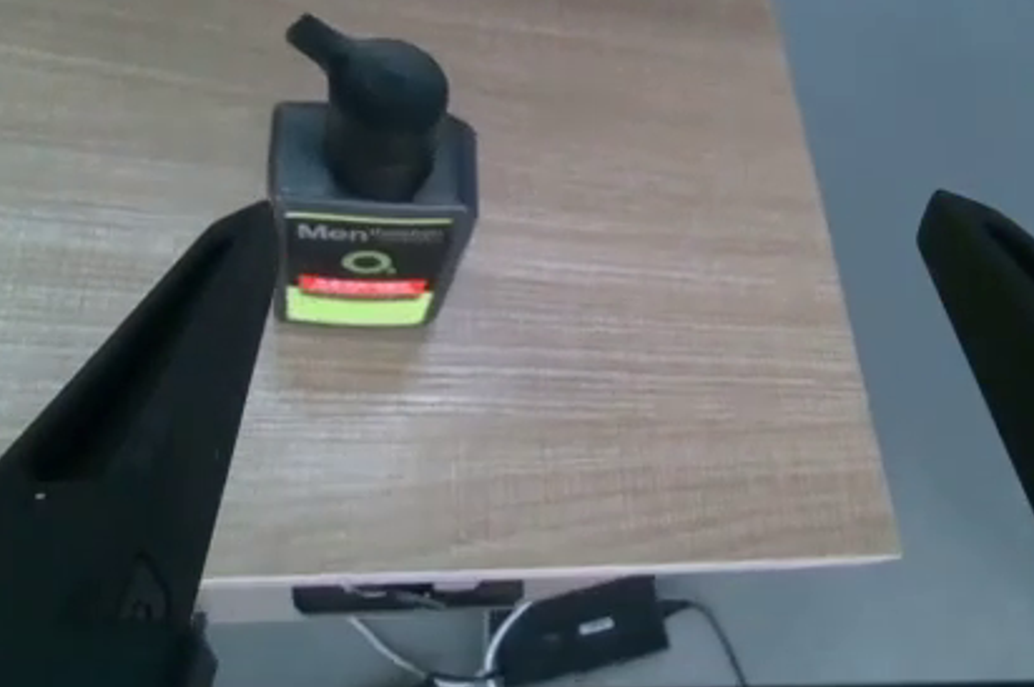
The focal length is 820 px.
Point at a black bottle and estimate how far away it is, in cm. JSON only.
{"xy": [370, 151], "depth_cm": 22.4}
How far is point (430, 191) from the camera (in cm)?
24.9
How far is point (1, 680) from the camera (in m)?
0.056
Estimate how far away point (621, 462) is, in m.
0.331
